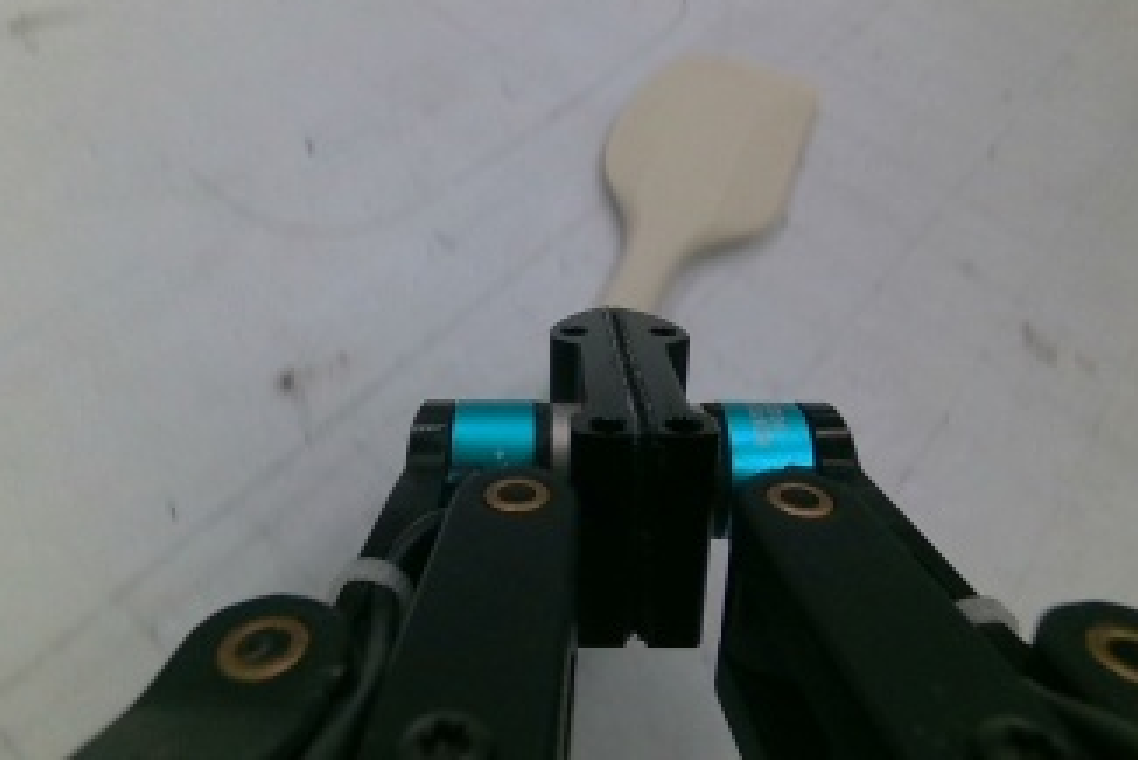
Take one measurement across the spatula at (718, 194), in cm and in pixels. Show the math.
Real size ≈ 4.0 cm
Opposite edges: (608, 162), (783, 214)
Size in pixels = √((783 - 608)² + (214 - 162)²) = 183 px
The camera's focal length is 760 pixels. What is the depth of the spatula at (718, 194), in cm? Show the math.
Distance = focal length · real size / size in pixels = 760 · 4.0 / 183 = 16.6 cm
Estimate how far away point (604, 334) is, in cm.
9.2
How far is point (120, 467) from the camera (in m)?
0.119
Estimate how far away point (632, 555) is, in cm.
7.6
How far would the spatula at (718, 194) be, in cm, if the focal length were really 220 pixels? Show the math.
Distance = focal length · real size / size in pixels = 220 · 4.0 / 183 = 4.8 cm
